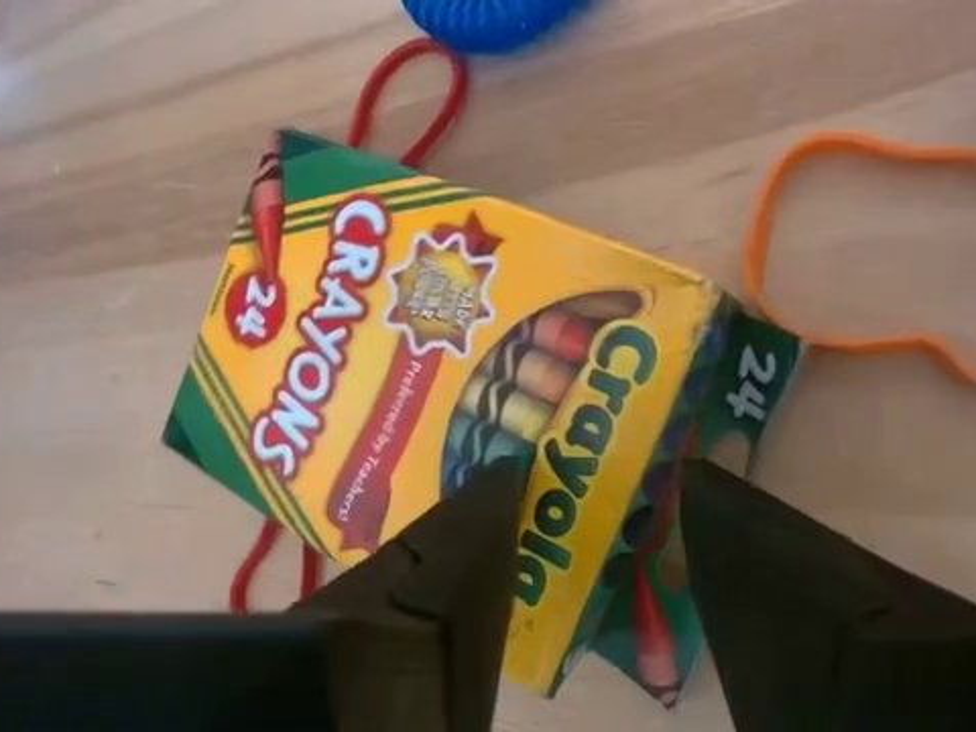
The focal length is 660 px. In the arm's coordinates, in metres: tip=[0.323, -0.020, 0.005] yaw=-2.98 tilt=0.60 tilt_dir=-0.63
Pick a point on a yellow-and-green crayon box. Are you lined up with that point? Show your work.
Yellow-and-green crayon box: pixel (415, 346)
Where the gripper would land if lowered straight down: (614, 482)
Offset right in the picture ≈ -0.033 m
Offset up in the picture ≈ 0.023 m
Picture right, in the arm's axes = (cos(yaw), sin(yaw)) = (cos(-2.98), sin(-2.98)) = (-0.987, -0.161)
Picture up, in the arm's axes = (-sin(yaw), cos(yaw)) = (0.161, -0.987)
Move = offset right × picture right + offset up × picture up = -0.033 × (-0.987, -0.161) + 0.023 × (0.161, -0.987) = (0.036, -0.017) m
Target = tip + move = (0.323, -0.020) + (0.036, -0.017) = (0.359, -0.037) m
Length of the move = √(0.036² + (-0.017)²) = 0.040 m
Lined up (within 0.02 m)? 0.040 ≥ 0.02, so no
